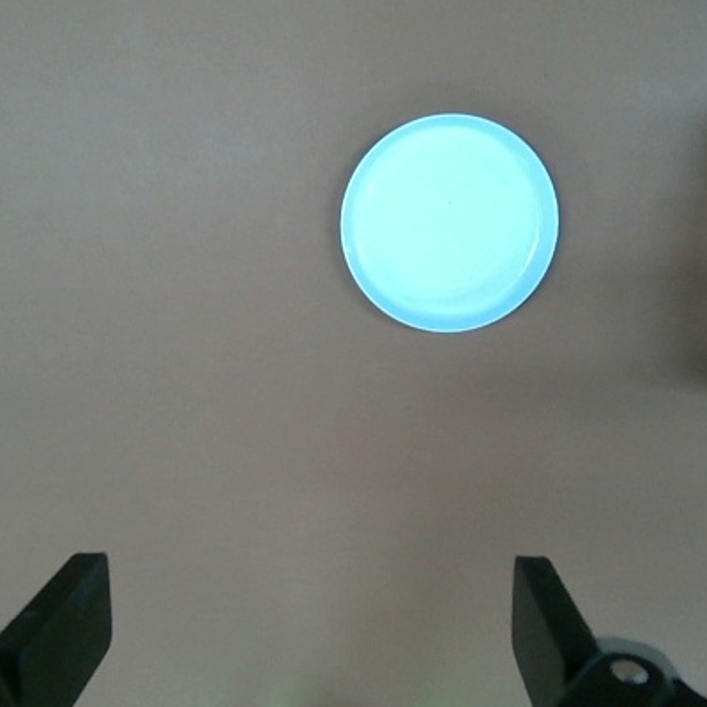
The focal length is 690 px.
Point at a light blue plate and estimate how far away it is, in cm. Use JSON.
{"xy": [448, 214], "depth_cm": 59.8}
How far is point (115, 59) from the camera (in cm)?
59.7
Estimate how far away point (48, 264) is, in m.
0.638
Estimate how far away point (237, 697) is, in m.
0.719
